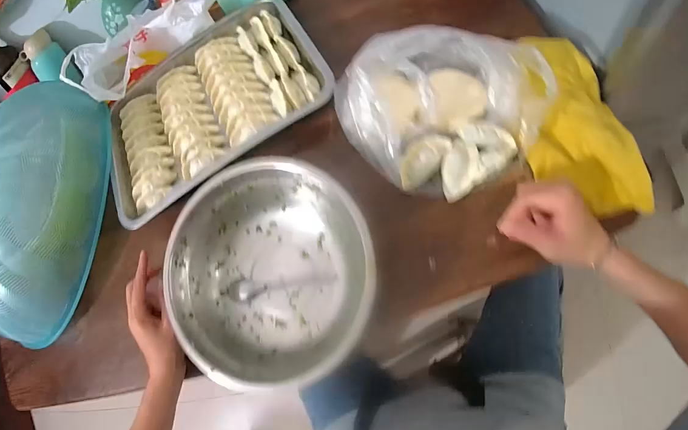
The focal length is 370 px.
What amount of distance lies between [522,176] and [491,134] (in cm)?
5.8

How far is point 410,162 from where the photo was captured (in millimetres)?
397

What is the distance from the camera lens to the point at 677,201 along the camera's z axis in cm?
89.8

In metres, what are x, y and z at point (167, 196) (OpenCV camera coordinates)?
(-0.240, -0.028, 0.468)

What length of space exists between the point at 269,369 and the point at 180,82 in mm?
436

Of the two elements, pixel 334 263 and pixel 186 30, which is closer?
pixel 334 263

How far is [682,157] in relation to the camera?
85.6cm

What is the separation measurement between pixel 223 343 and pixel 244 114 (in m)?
0.284

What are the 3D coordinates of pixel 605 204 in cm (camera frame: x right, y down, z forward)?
(29.8, -1.8, 35.1)

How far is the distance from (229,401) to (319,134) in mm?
1052

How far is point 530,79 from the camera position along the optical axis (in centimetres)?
32.2

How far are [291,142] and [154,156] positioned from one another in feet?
0.709

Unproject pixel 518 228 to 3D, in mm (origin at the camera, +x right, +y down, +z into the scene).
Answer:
(159, 11, 317)

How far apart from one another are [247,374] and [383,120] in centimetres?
28.9

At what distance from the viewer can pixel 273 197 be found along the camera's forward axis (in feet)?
1.393

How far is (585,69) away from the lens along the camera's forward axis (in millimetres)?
391

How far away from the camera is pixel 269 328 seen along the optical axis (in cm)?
41.2

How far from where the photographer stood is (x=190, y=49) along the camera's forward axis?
535 millimetres

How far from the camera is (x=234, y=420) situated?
3.684 ft
